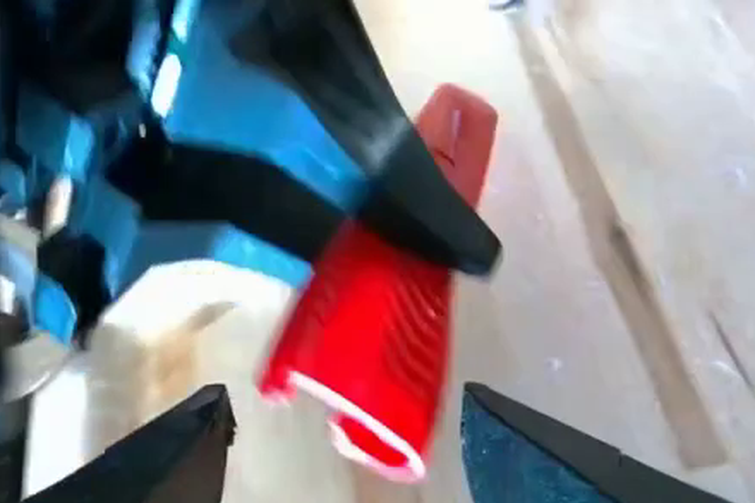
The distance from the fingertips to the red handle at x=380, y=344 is 1.6 centimeters.
